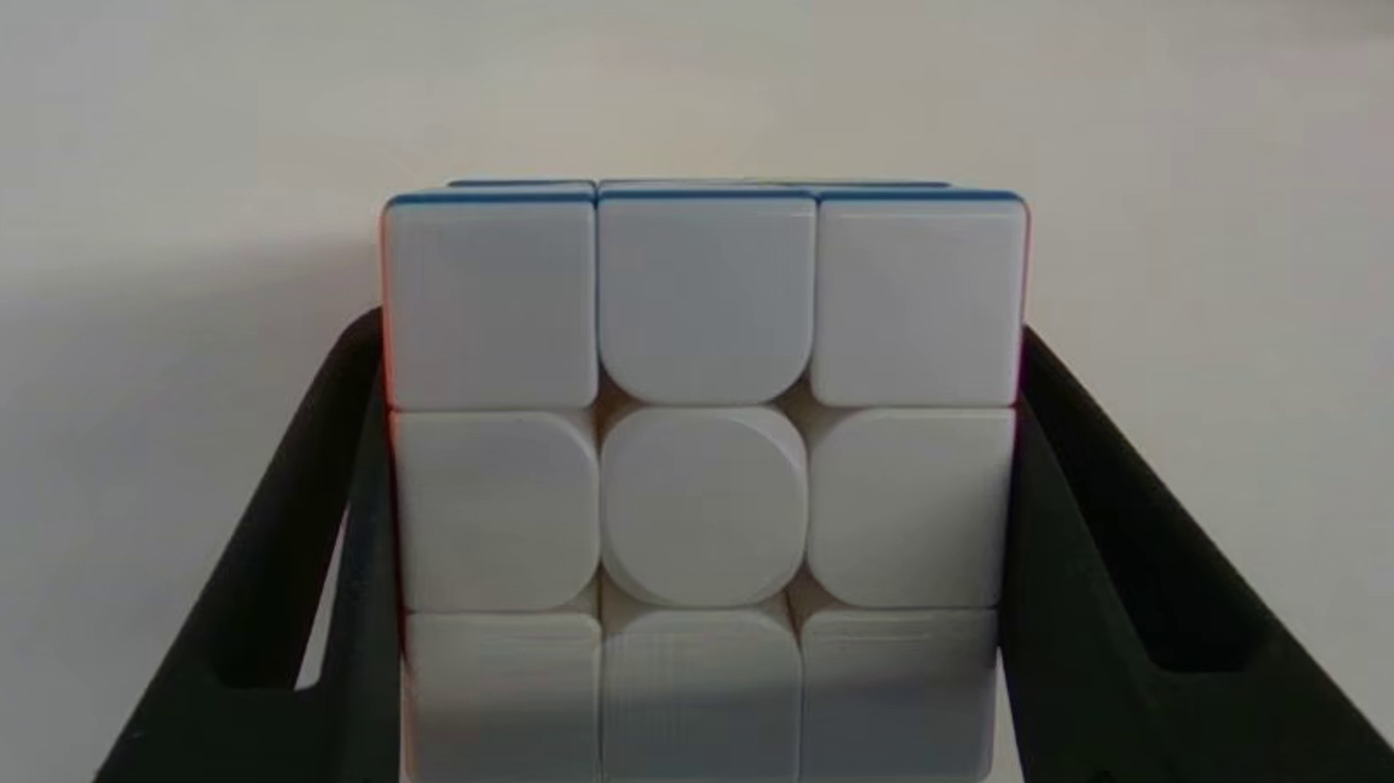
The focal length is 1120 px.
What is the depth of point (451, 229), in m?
0.10
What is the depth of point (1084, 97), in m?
0.20
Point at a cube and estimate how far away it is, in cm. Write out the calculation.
Position in the image: (488, 245)
Edge pixels: (487, 186), (492, 408)
Size in the image = sqrt((492 - 487)^2 + (408 - 186)^2) = 222 px
Actual size: about 2.1 cm
Distance from the camera = focal length * actual size / size in the image = 1120 * 2.1 / 222 = 10.6 cm
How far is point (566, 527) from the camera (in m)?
0.11
